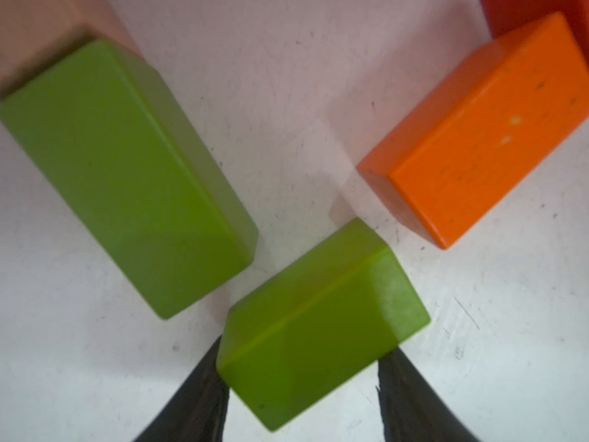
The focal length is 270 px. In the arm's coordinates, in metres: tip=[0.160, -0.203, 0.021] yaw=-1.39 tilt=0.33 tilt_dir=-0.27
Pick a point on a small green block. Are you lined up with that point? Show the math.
Small green block: pixel (322, 324)
Spot straight below the gripper: (300, 351)
Gap right in the picture ≈ 0.005 m
Gap up in the picture ≈ 0.019 m
Picture right, in the arm's axes = (cos(yaw), sin(yaw)) = (cos(-1.39), sin(-1.39)) = (0.180, -0.984)
Picture up, in the arm's axes = (-sin(yaw), cos(yaw)) = (0.984, 0.180)
Move = gap right · picture right + gap up · picture up = 0.005 · (0.180, -0.984) + 0.019 · (0.984, 0.180) = (0.020, -0.002) m
Goal = tip + move = (0.160, -0.203) + (0.020, -0.002) = (0.180, -0.205) m
Distance to move = √(0.020² + (-0.002)²) = 0.02010 m
Lined up (within 0.02 m)? 0.02010 ≥ 0.02, so no
